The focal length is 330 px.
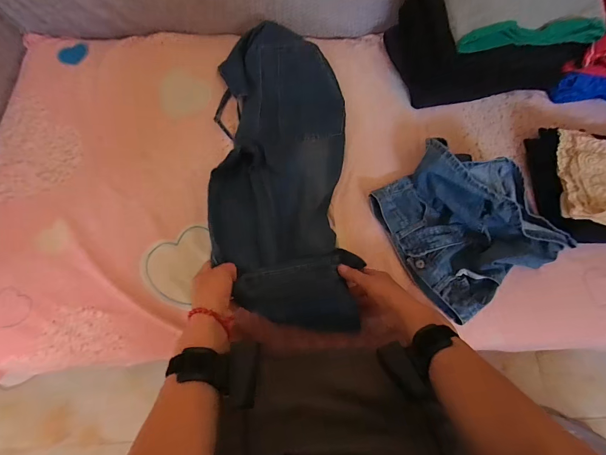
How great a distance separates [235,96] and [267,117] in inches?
3.72

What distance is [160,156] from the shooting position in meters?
0.725

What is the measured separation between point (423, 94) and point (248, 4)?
465 mm

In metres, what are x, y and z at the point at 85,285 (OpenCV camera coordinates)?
(-0.407, 0.109, 0.620)

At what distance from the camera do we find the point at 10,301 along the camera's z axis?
1.999ft

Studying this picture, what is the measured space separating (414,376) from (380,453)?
0.110 m

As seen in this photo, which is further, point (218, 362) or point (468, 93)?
point (468, 93)

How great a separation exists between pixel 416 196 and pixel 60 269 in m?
0.714

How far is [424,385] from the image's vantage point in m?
0.395

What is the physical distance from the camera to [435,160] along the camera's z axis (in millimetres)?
641

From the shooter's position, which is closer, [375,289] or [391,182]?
[375,289]

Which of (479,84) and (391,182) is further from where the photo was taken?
(479,84)

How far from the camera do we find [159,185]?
704 mm

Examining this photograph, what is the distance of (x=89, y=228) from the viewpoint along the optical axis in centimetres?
66.0

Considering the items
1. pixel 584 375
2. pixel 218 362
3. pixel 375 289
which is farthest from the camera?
pixel 584 375

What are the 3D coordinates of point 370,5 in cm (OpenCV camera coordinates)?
(16.9, -55.4, 82.8)

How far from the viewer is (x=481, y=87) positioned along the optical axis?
78.4 cm

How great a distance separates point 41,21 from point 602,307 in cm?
136.6

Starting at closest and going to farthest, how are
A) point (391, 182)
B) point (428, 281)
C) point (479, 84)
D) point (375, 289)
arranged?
point (375, 289) → point (428, 281) → point (391, 182) → point (479, 84)

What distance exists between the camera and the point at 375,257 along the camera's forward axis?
2.187 ft

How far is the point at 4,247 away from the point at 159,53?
0.548 m

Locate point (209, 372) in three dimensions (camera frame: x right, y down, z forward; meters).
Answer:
(-0.105, 0.162, 0.372)

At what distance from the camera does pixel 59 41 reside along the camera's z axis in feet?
2.744
